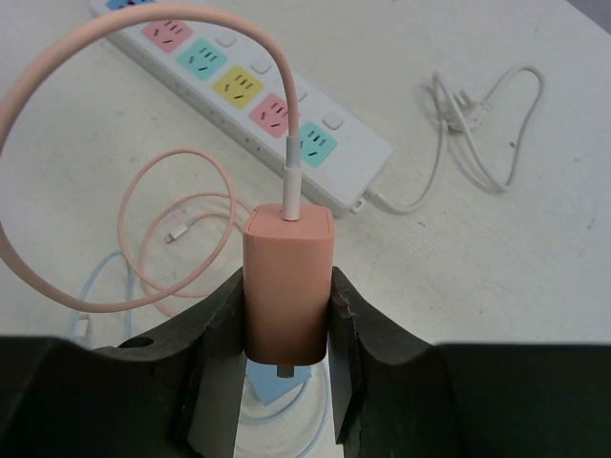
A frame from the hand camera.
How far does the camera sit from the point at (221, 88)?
Approx. 32.9 cm
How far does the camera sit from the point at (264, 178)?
Approx. 34.5 cm
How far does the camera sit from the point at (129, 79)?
Approx. 35.3 cm
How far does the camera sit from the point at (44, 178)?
Approx. 32.0 cm
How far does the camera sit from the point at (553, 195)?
Approx. 38.0 cm
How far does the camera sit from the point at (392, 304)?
Approx. 33.1 cm
